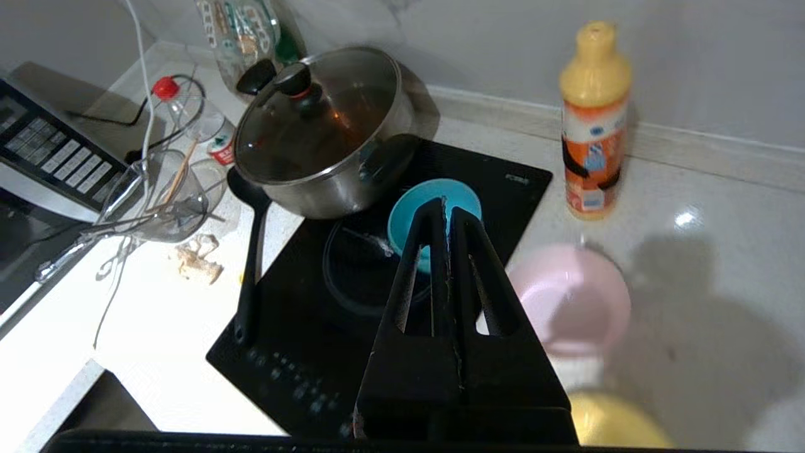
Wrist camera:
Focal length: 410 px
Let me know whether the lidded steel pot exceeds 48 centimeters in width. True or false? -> False
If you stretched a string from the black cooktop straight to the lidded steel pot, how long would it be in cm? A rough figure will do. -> Best guess: 24 centimeters.
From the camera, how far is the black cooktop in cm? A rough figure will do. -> Maybe 51 centimeters.
